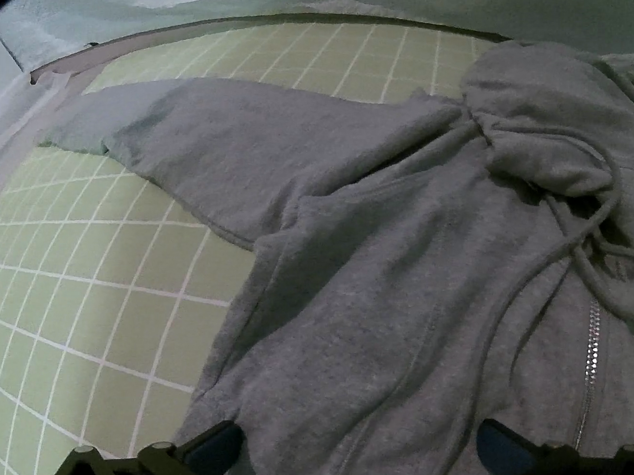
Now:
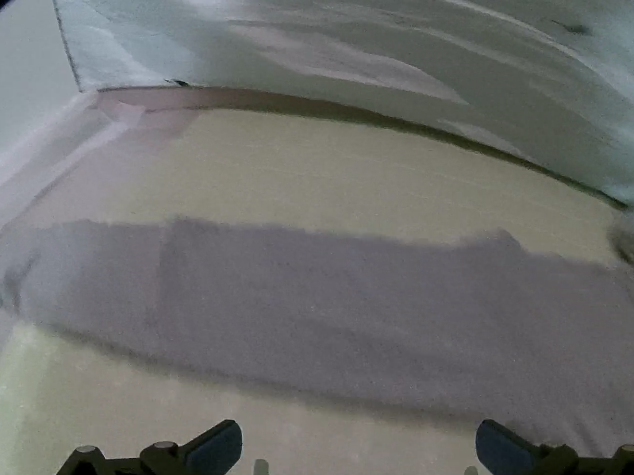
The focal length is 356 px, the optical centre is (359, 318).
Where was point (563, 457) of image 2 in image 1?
on the gripper
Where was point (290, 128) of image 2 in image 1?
[167, 54]
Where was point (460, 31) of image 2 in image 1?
out of view
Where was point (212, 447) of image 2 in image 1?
on the gripper
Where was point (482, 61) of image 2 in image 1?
out of view
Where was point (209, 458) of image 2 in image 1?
on the gripper
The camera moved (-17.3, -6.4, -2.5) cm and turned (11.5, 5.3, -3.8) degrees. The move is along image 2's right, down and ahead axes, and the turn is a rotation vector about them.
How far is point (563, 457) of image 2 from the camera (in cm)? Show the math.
In image 1: it moves with the camera, so can't triangulate
Estimated depth ≈ 7.8 cm
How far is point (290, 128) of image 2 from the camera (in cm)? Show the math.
In image 1: (167, 54)
Lens distortion: too large to triangulate
Estimated depth ≈ 37.6 cm
